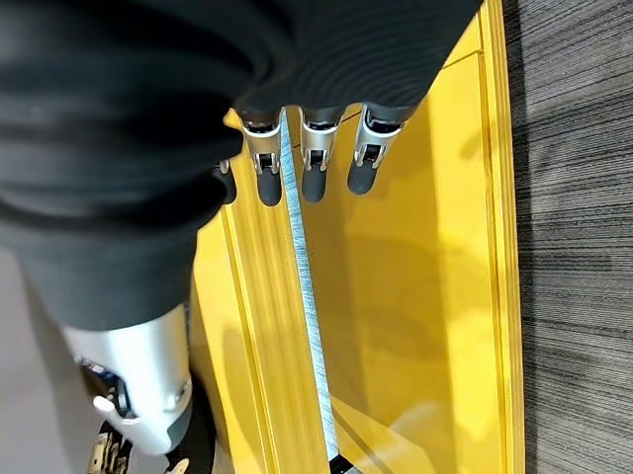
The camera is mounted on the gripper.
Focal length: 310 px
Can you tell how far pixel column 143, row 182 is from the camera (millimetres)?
51 millimetres
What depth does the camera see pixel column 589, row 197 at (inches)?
17.9 inches
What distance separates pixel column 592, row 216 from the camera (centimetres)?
45.6 centimetres
